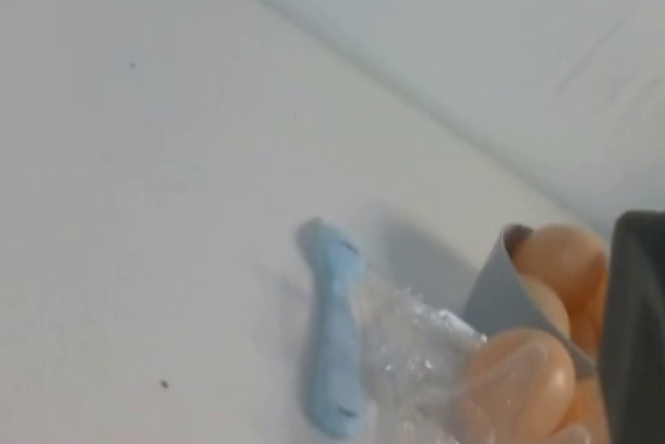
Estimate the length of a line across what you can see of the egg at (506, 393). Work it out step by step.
Actual size ≈ 4.8 cm
Endpoints: (462, 393), (573, 393)
Size in the image = 573 − 462 = 111 px
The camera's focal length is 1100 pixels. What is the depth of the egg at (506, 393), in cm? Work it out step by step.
Depth = focal length × actual size ÷ size in the image = 1100 × 4.8 ÷ 111 = 47.6 cm
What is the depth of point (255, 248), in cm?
50.2
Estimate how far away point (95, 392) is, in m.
0.364
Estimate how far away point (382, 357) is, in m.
0.490
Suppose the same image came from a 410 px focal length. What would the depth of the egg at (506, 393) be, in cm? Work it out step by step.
Depth = focal length × actual size ÷ size in the image = 410 × 4.8 ÷ 111 = 17.7 cm
